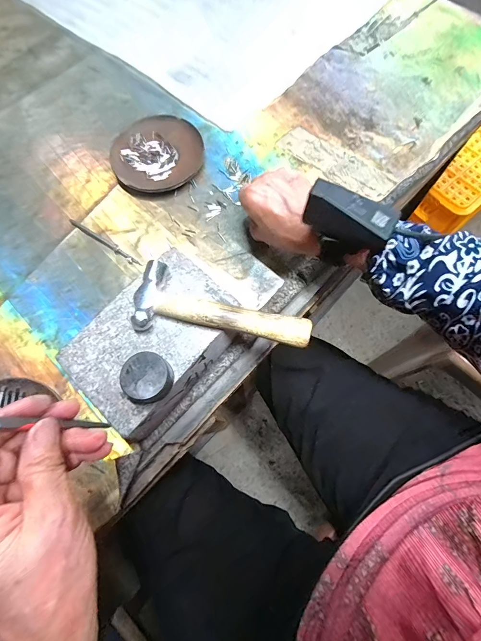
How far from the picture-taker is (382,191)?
1.292 feet

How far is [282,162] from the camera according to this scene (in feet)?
1.340

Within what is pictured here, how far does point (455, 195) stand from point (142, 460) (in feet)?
2.758

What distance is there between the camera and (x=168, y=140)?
0.420 metres

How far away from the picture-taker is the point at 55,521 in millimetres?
160

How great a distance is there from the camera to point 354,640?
0.212 m

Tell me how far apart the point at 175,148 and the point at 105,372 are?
0.303 metres

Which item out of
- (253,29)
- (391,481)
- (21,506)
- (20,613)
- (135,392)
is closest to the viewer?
(20,613)

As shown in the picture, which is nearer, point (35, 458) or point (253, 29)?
point (35, 458)

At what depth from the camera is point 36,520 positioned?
15.9 cm

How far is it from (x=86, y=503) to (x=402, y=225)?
37.1 cm

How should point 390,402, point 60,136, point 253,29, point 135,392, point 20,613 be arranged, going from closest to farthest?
1. point 20,613
2. point 135,392
3. point 390,402
4. point 60,136
5. point 253,29

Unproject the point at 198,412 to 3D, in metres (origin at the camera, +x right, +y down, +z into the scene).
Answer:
(-0.042, 0.092, 0.324)

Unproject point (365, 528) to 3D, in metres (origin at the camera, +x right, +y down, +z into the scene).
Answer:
(0.109, 0.181, 0.283)

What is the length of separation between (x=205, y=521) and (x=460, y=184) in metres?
0.860

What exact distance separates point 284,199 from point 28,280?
0.982 ft

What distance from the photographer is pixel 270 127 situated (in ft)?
1.403

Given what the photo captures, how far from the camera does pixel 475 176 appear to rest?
75.5 cm

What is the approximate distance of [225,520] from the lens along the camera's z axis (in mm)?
362

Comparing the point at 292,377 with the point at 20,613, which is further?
the point at 292,377

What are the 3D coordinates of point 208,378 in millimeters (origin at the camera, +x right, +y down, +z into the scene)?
(-32, 57, 319)

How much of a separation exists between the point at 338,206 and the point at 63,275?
1.010ft

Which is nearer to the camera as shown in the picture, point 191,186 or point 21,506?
point 21,506
